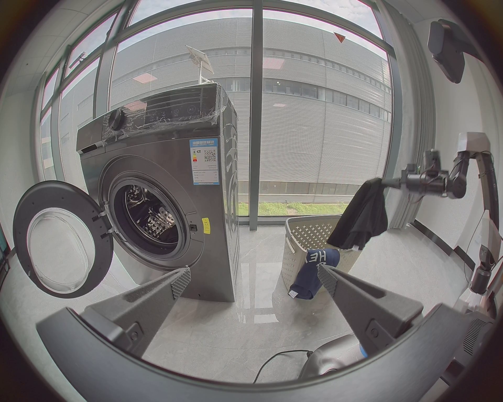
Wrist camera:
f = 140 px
The estimate for the length of the blue-and-white label is 10.8 cm.
The Euclidean distance from the blue-and-white label to the yellow sticker measures 17.5 cm.
Of the yellow sticker and the blue-and-white label, the one with the larger depth is the yellow sticker.
